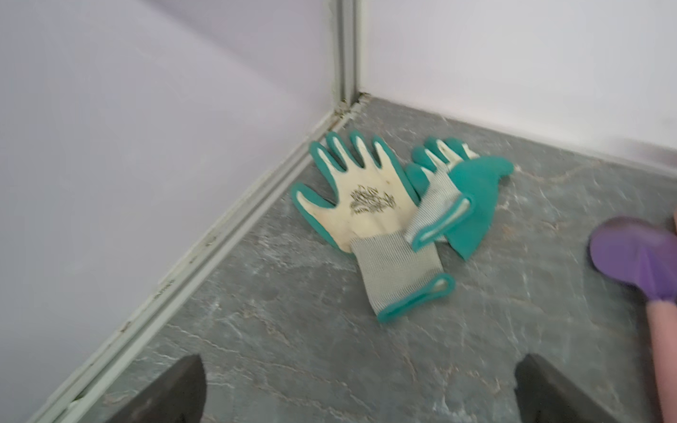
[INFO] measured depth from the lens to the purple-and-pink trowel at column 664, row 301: 22.2 cm
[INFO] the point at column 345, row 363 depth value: 23.7 cm
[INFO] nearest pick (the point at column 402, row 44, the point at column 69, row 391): The point at column 69, row 391
